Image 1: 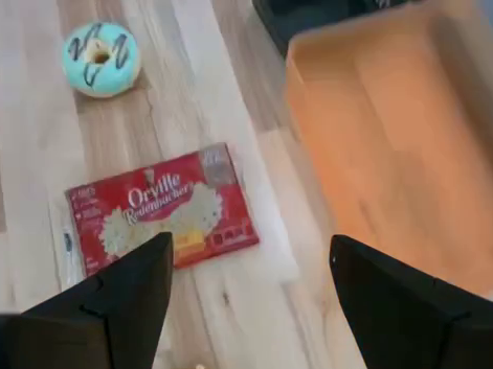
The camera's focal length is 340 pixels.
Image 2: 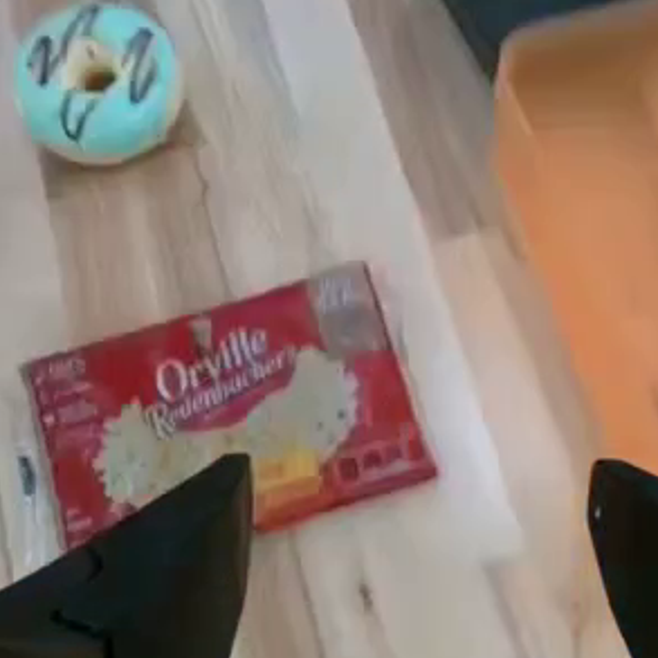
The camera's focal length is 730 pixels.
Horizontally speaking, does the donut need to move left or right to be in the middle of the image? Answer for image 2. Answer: right
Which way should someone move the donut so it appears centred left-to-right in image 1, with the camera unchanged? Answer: right
